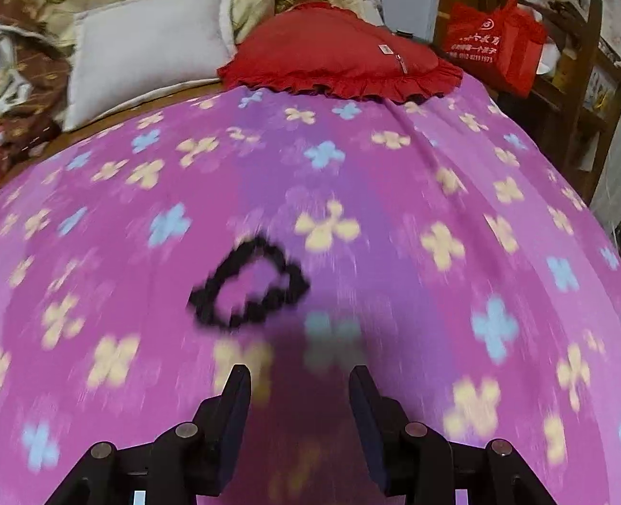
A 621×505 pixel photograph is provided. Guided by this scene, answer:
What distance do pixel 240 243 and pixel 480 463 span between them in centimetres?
19.0

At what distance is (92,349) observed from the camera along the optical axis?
15.2 cm

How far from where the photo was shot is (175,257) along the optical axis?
199 mm

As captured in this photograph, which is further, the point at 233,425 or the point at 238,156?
the point at 238,156

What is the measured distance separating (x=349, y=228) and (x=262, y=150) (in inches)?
5.12

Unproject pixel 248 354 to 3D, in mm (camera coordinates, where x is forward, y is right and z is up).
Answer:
(157, -35, -58)

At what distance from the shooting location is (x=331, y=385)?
0.485 ft

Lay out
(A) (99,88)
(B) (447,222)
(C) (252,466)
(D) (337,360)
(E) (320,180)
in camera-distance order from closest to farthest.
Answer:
(C) (252,466) < (D) (337,360) < (B) (447,222) < (E) (320,180) < (A) (99,88)

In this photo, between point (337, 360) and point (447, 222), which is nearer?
point (337, 360)

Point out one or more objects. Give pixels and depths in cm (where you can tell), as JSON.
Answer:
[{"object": "bed", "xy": [387, 209], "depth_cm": 23.1}, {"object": "black beaded bracelet", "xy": [250, 283]}]

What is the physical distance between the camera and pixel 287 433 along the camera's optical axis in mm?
131

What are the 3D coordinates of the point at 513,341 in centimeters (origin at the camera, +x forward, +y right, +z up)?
(16.2, 14.2, -5.5)

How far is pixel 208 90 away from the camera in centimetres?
50.1

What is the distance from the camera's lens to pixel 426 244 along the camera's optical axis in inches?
8.28

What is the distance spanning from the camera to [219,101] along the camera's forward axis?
1.194 ft

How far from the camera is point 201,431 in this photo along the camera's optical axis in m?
0.063

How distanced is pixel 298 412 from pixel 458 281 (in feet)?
0.460

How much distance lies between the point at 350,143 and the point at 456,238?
0.146 metres
